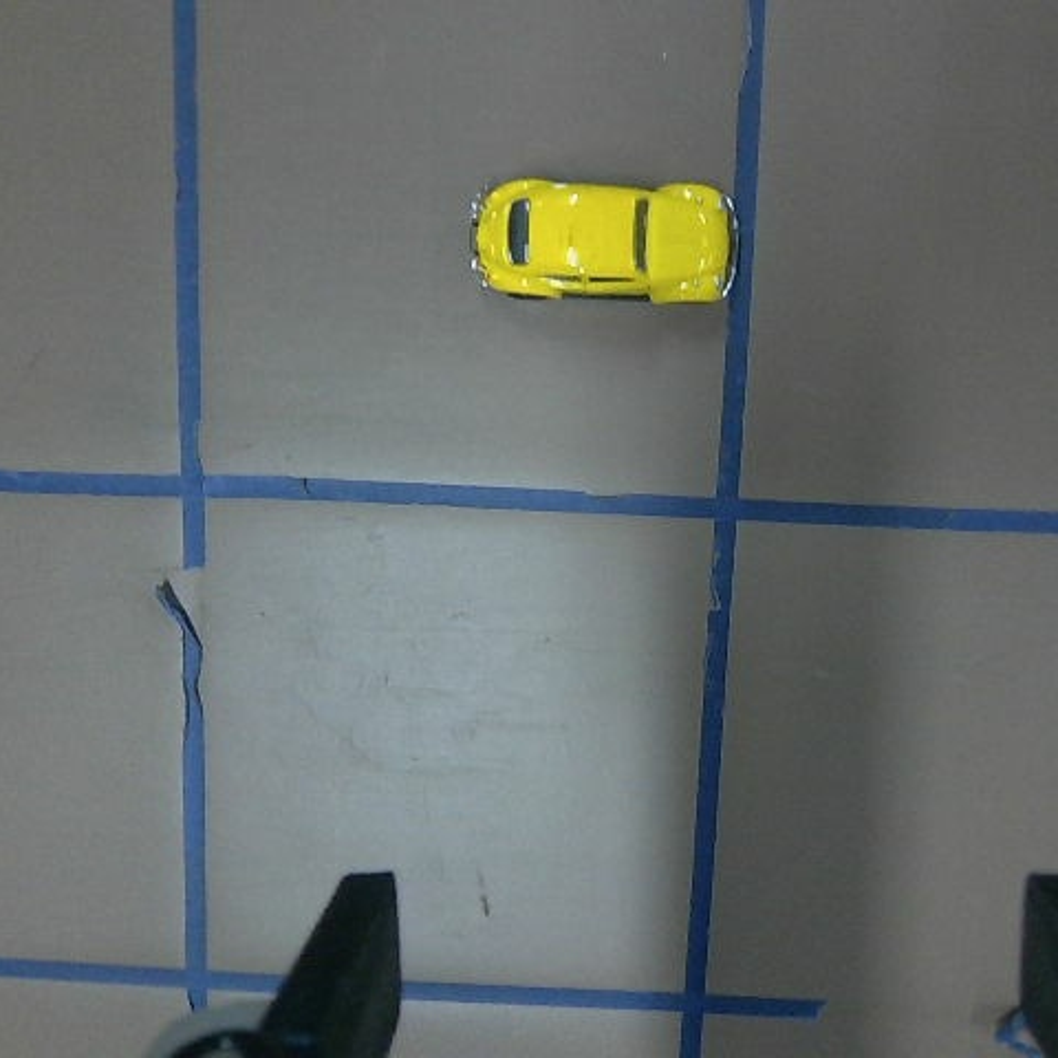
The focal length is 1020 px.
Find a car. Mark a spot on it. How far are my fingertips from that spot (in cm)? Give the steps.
Where the fingertips would meet: at (702, 898), depth ≈ 16.0 cm
Car: at (545, 236), depth ≈ 42.7 cm
Ahead = object depth − fingertip depth = 42.7 − 16.0 = 26.7 cm
Right of the fingertips ≈ -4.6 cm
Down from the fingertips ≈ -18.0 cm
Straight-line distance = √(ahead² + right² + down²) = √(26.7² + (-4.6)² + (-18.0)²) = 32.5 cm
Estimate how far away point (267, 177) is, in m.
0.449
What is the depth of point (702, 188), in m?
0.431
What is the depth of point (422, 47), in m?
0.444
